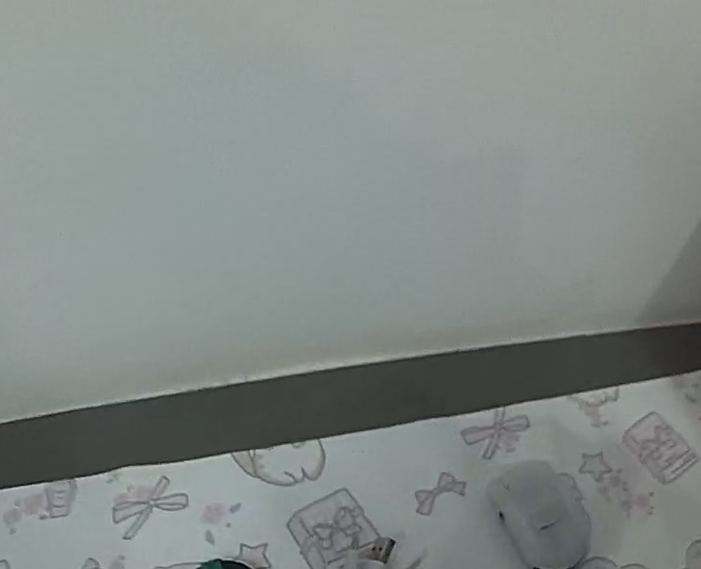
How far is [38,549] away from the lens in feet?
0.83

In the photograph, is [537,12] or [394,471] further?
[394,471]

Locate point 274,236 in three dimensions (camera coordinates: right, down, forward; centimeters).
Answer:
(-3.6, -2.4, 28.7)

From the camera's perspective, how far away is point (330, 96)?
24.7cm

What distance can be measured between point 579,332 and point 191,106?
0.902 feet

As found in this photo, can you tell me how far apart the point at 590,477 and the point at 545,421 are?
1.68 inches

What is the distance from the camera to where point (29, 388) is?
0.31 meters

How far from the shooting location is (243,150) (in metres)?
0.26

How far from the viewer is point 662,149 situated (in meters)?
0.29

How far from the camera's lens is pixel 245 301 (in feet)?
1.01

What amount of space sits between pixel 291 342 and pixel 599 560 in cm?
20.3

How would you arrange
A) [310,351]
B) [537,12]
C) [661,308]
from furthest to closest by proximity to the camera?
1. [661,308]
2. [310,351]
3. [537,12]

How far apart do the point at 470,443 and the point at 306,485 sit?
0.297ft

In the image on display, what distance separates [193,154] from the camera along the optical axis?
25.1cm

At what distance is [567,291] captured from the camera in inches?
13.73

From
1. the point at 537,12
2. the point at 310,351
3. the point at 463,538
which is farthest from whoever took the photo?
the point at 310,351

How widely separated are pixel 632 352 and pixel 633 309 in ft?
0.10

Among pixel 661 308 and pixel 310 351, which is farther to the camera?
pixel 661 308

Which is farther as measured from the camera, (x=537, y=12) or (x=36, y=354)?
(x=36, y=354)

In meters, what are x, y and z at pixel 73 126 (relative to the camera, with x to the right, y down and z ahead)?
(-0.114, -0.072, 0.228)

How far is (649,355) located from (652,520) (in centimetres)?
12.6

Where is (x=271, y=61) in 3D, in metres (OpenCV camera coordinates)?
(-0.030, -0.093, 0.232)

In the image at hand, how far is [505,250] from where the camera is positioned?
1.047 ft
